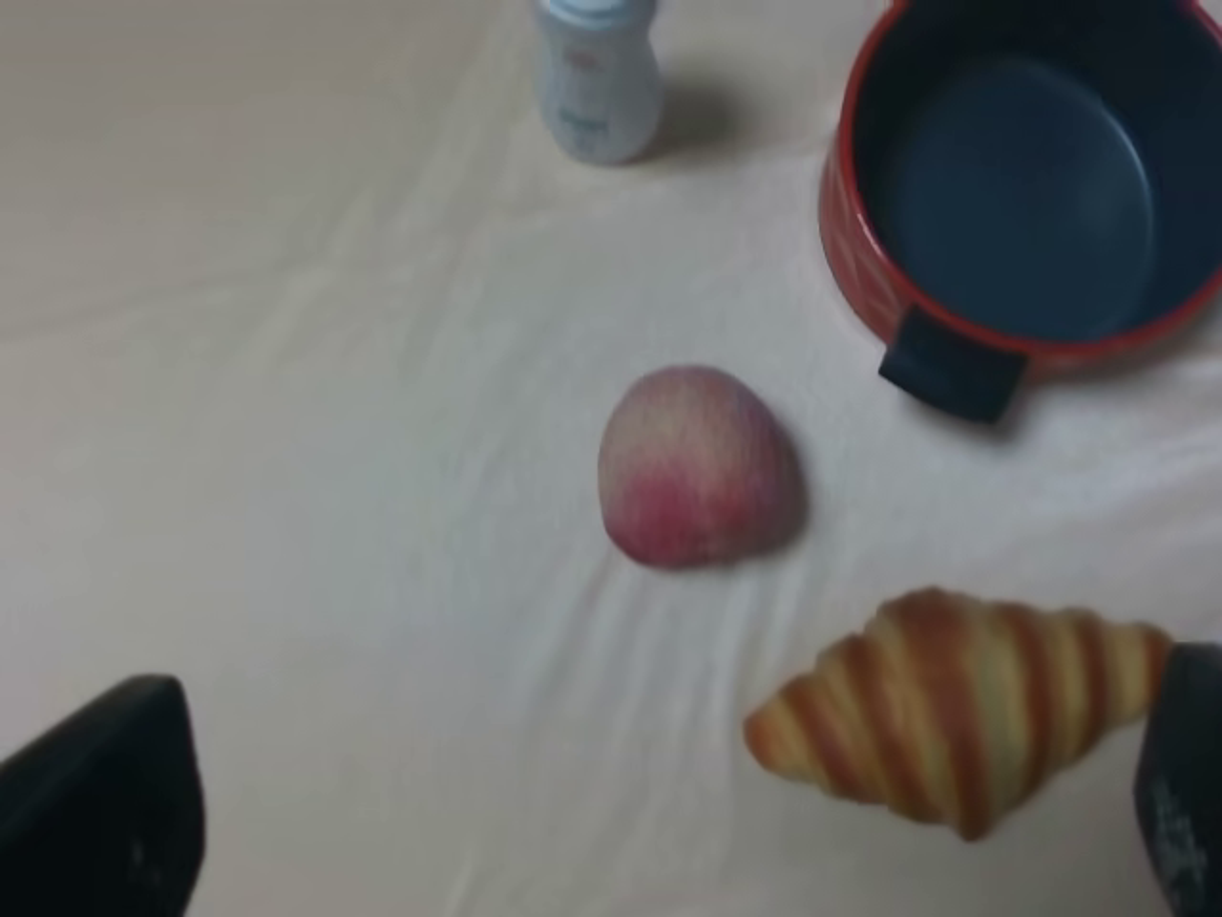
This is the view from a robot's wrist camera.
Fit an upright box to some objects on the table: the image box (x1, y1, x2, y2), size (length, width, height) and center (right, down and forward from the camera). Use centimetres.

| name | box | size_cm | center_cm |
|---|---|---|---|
| pink peach | [598, 367, 806, 567] | [7.6, 6.7, 6.6] | [3.5, 0.6, 41.7] |
| croissant | [745, 588, 1172, 841] | [14.0, 8.0, 4.7] | [12.3, 8.9, 41.5] |

